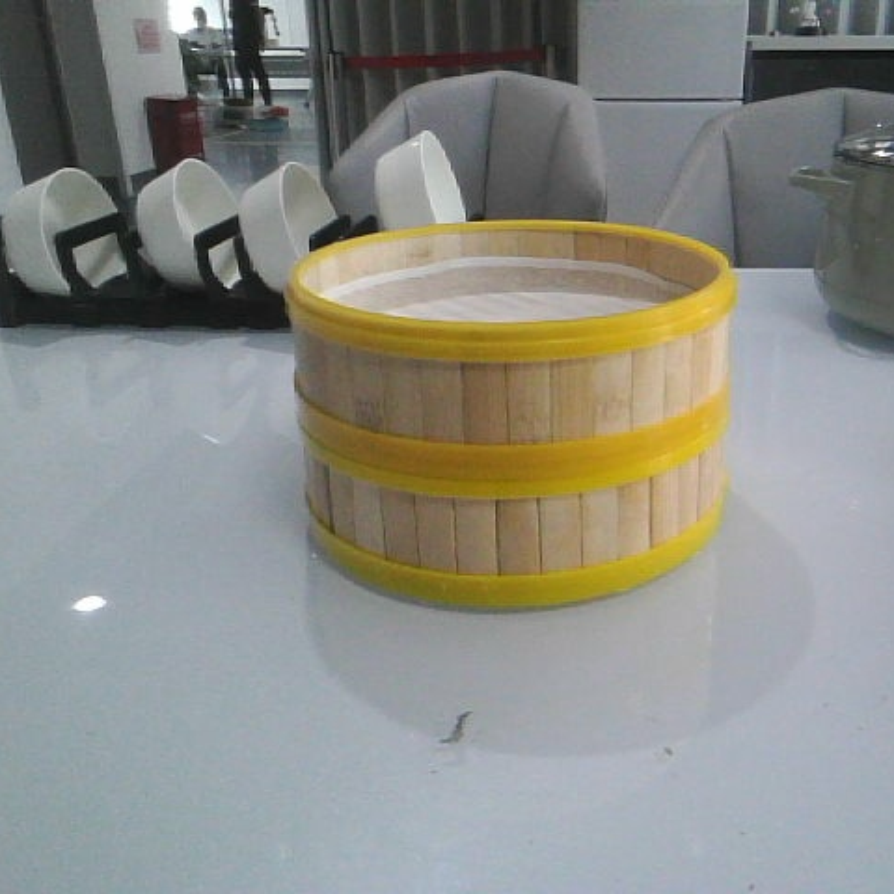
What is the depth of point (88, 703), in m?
0.349
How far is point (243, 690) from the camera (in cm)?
35.8
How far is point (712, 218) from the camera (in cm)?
105.8
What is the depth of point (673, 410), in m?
0.398
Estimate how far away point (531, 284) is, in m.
0.559
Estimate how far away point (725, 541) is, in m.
0.459
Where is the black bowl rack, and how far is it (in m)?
(103, 285), 0.840 m
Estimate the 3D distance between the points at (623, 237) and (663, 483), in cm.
19.0
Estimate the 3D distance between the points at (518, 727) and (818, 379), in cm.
40.9
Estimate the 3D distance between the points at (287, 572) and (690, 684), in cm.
20.0
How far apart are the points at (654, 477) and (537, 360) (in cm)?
8.0
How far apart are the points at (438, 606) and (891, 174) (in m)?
0.479
